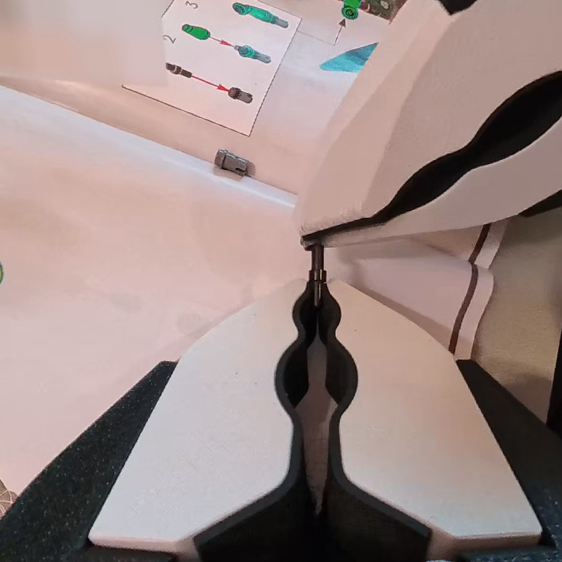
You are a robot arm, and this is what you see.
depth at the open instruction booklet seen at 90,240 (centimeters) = 15
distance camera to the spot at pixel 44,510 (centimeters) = 7
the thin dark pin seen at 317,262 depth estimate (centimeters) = 13
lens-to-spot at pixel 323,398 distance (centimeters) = 14
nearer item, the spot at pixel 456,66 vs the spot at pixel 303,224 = spot at pixel 456,66
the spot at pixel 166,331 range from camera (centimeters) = 14
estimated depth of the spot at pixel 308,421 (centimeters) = 13
